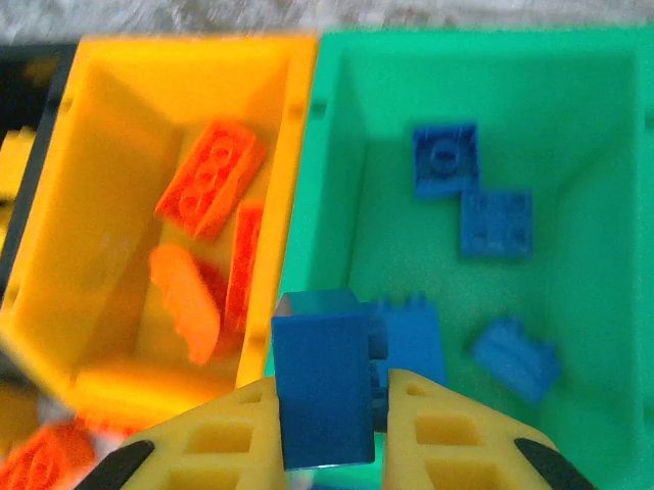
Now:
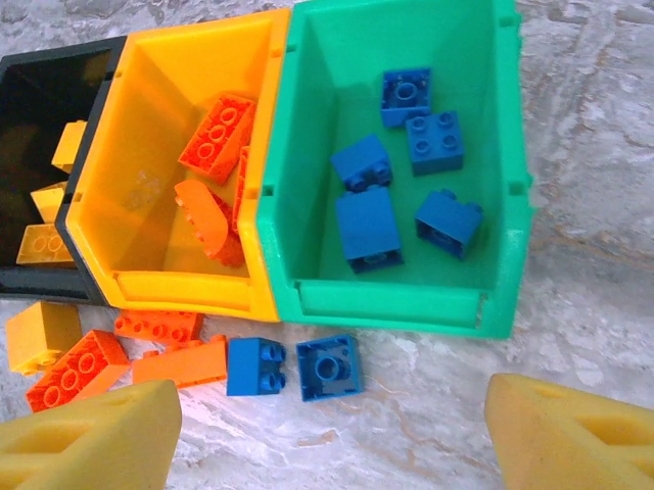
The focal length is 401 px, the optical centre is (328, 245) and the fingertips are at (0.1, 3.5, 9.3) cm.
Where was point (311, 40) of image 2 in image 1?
[345, 87]
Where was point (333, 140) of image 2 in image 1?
[360, 192]
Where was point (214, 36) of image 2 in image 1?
[204, 58]
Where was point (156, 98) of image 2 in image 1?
[122, 129]
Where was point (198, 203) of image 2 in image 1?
[181, 280]
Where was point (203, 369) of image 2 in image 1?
out of view
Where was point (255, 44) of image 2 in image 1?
[264, 74]
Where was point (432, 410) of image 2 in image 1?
out of view
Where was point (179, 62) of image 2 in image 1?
[155, 80]
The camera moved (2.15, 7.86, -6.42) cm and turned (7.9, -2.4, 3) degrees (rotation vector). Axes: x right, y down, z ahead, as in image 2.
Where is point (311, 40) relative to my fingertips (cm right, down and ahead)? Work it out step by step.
Same point in image 1: (345, 87)
Lens distortion: small
Without the rotation = (345, 87) rotated by (-7.9, 2.4, -3) degrees = (354, 147)
Disparity in y = 147 - 40 = 107 px
Pixels from centre = 147 - 245 = -98 px
Depth = (focal length × move down - pixels from centre × move ahead) / disparity = (401 × 7.86 - (-98) × (-6.42)) / 107 = (3151.86 - 629.16) / 107 = 2522.7 / 107 = 23.6 cm
Right of the camera = (x - centre x) × depth / focal length = (311 - 328) × 23.6 / 401 = -1.0 cm
Down from the camera = (y - centre y) × depth / focal length = (40 - 245) × 23.6 / 401 = -12.1 cm
From the fingertips = (right, down, depth) - fingertips = (-1.0, -12.1, 23.6) - (0.1, 3.5, 9.3) = (-1.1, -15.6, 14.3) cm
Between the fingers? no
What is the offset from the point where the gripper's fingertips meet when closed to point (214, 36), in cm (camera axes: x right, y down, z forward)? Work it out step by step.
Same point in image 1: (204, 58)
Lens distortion: small
Without the rotation = (204, 58) rotated by (-7.9, 2.4, -3) degrees = (220, 129)
Disparity in y = 129 - 36 = 93 px
Pixels from centre = 129 - 245 = -116 px
Depth = (focal length × move down - pixels from centre × move ahead) / disparity = (401 × 7.86 - (-116) × (-6.42)) / 93 = (3151.86 - 744.72) / 93 = 2407.14 / 93 = 25.9 cm
Right of the camera ≈ -7.5 cm
Down from the camera ≈ -13.8 cm
From the fingertips = (right, down, depth) - fingertips = (-7.5, -13.8, 25.9) - (0.1, 3.5, 9.3) = (-7.6, -17.3, 16.6) cm
Between the fingers? no
